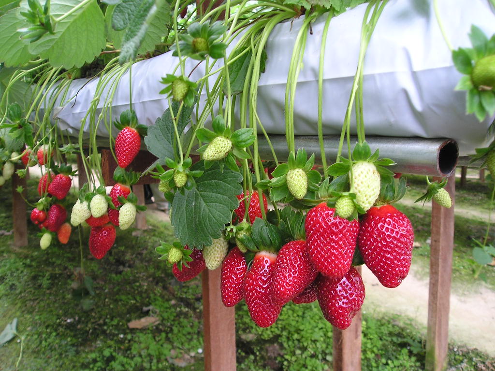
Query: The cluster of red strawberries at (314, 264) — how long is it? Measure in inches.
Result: Approximately 5.9 inches.
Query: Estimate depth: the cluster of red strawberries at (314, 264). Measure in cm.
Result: Roughly 31.9 centimetres from the viewpoint.
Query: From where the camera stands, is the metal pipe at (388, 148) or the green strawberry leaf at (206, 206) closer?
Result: The metal pipe, I think.
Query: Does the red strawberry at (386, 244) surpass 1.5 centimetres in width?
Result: Yes.
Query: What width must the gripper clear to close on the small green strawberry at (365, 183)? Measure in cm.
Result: I'd say 1.6 centimetres.
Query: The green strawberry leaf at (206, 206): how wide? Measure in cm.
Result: Roughly 4.4 centimetres.
